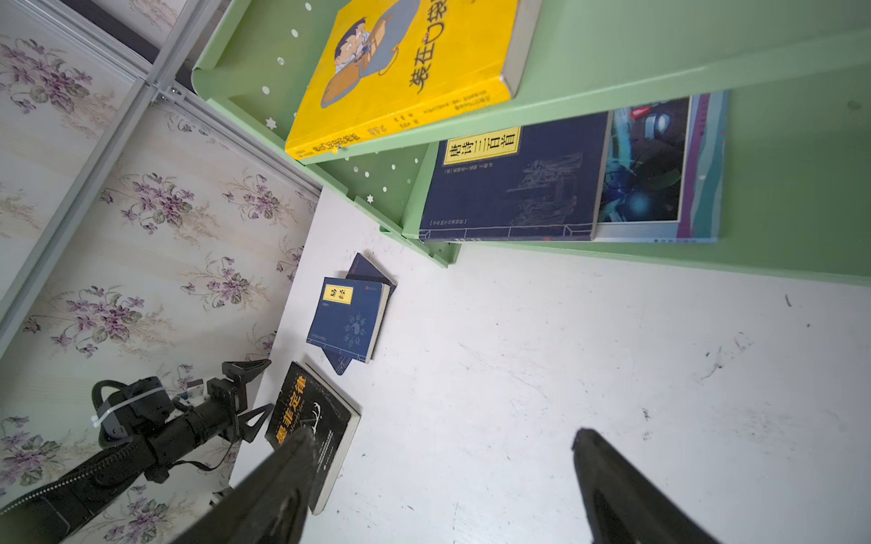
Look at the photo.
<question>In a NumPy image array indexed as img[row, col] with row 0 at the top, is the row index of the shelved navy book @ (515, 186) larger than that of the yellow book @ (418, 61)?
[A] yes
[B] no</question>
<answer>A</answer>
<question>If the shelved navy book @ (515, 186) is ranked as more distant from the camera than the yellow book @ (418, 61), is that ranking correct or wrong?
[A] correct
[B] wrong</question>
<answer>A</answer>
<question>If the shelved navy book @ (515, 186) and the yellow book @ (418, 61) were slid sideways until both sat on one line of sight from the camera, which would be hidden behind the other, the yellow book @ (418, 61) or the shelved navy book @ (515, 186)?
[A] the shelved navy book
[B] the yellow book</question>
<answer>A</answer>
